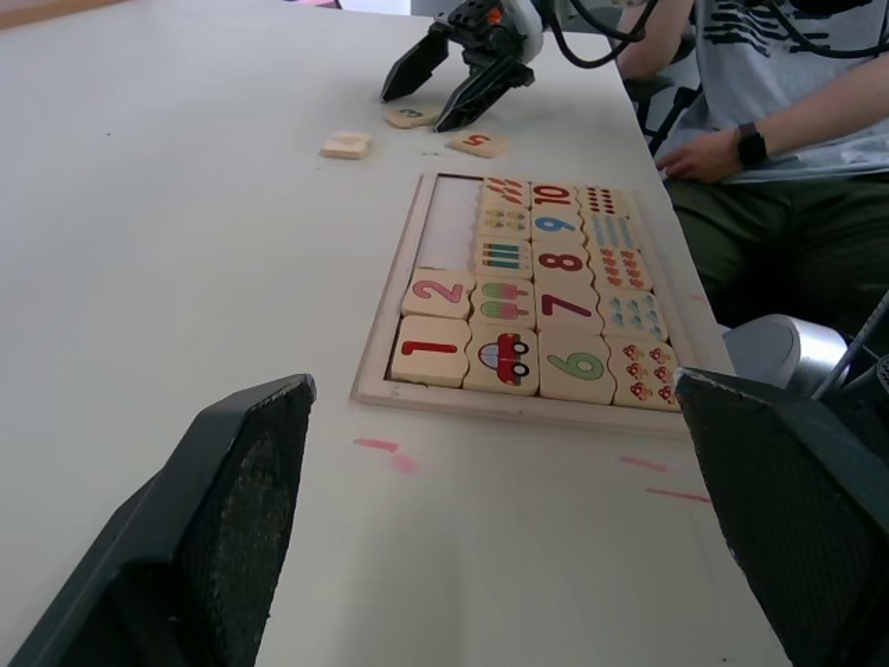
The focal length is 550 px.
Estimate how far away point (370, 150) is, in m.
0.370
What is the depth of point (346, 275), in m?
0.256
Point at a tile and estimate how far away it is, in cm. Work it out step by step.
Pixel: (431, 348)
Edge pixels: (397, 347), (464, 354)
Span in the image = sqrt((464 - 397)^2 + (354 - 347)^2) = 67 px
Physical span: about 2.7 cm
Depth = focal length * physical span / span in the image = 550 * 2.7 / 67 = 22.2 cm
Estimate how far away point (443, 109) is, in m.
0.442
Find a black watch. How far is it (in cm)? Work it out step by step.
Pixel: (752, 145)
Edge pixels: (745, 123), (755, 164)
Span in the image = sqrt((755 - 745)^2 + (164 - 123)^2) = 42 px
Physical span: about 6.5 cm
Depth = focal length * physical span / span in the image = 550 * 6.5 / 42 = 85.1 cm
